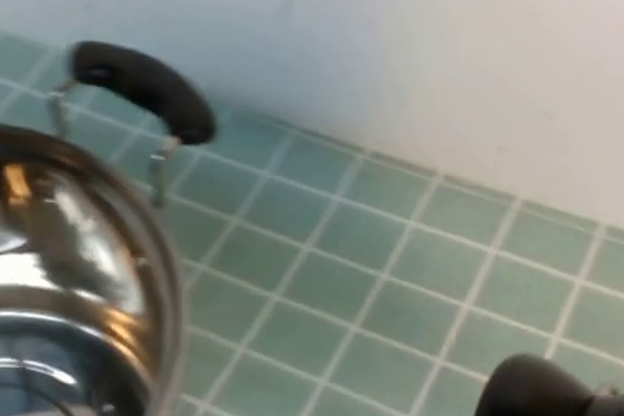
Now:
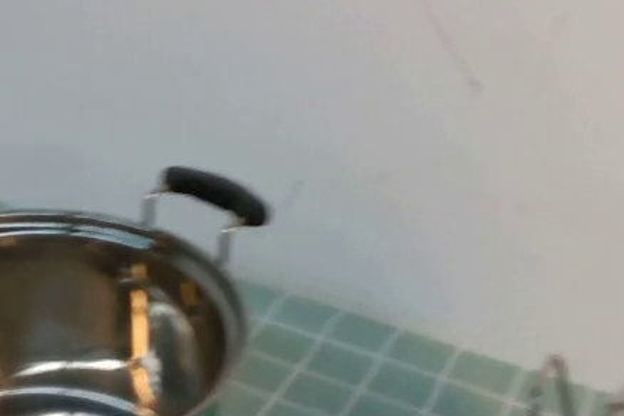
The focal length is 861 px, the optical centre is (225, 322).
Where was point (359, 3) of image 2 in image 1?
out of view
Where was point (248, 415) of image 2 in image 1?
[242, 334]
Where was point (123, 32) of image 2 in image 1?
out of view
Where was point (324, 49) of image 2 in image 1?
out of view
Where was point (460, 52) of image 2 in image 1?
out of view
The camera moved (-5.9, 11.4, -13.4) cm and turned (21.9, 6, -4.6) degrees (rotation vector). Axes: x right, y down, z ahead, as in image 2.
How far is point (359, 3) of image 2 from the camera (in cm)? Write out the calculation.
Match in image 1: out of view, so can't triangulate
Depth by eye ≈ 56.3 cm
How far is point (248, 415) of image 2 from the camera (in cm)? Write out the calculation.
Match in image 1: (242, 334)
Lens distortion: small
Corrected for the turn = (242, 334) rotated by (-21.9, -6, 4.6) degrees = (133, 680)
Disparity in y = 680 - 415 = 265 px
Pixels from centre = 680 - 322 = 358 px
Depth = (focal length * move down - pixels from centre * move ahead) / disparity = (861 * 11.4 - 358 * (-13.4)) / 265 = (9815.4 - (-4797.2)) / 265 = 14612.6 / 265 = 55.1 cm
